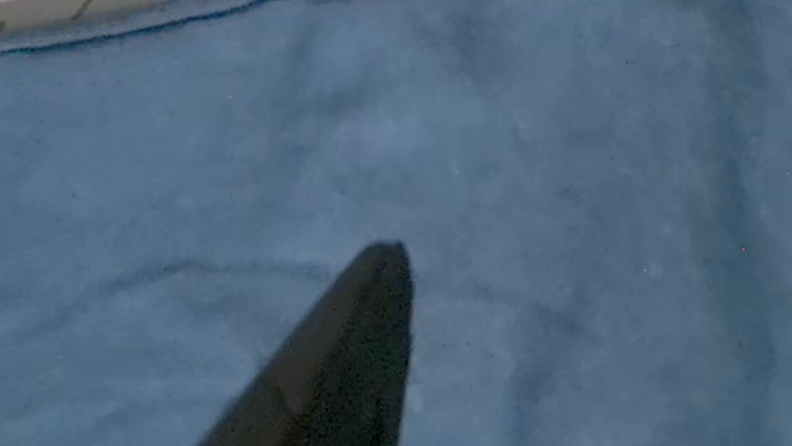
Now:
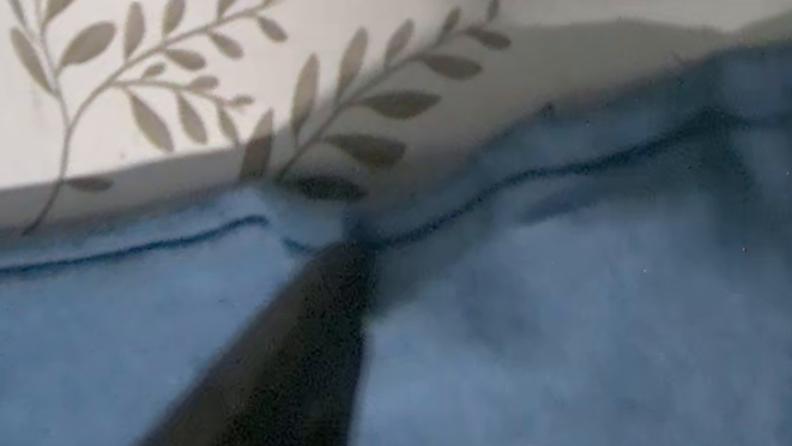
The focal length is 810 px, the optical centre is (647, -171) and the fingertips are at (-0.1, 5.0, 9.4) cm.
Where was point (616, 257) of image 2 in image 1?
[579, 13]
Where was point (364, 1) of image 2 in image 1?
out of view
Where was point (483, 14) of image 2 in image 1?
out of view
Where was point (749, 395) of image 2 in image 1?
[671, 117]
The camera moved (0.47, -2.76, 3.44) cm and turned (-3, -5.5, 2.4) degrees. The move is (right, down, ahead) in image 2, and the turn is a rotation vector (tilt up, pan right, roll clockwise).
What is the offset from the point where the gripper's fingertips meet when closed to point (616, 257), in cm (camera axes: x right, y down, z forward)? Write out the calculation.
In image 1: (579, 13)
Lens distortion: small
Without the rotation = (579, 13) rotated by (3, 5.5, -2.4) degrees = (664, -31)
Shift in y = -31 - 257 = -288 px
Pixels from centre = -31 - (-171) = 140 px
Depth = (focal length * move down - pixels from centre * move ahead) / shift = (810 * (-2.76) - 140 * 3.44) / (-288) = (-2235.6 - 481.6) / (-288) = -2717.2 / (-288) = 9.4 cm
Right of the camera ≈ -0.4 cm
Down from the camera ≈ 4.7 cm
Offset = (right, down, depth) - fingertips = (-0.4, 4.7, 9.4) - (-0.1, 5.0, 9.4) = (-0.3, -0.3, 0.0) cm
Between the fingers? yes
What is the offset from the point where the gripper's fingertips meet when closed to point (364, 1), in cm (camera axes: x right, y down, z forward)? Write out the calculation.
In image 1: out of view, so can't triangulate
Depth by eye ≈ 10.7 cm
Right of the camera ≈ -3.7 cm
Down from the camera ≈ 2.1 cm
Offset = (right, down, depth) - fingertips = (-3.7, 2.1, 10.7) - (-0.1, 5.0, 9.4) = (-3.6, -2.9, 1.3) cm
Between the fingers? no
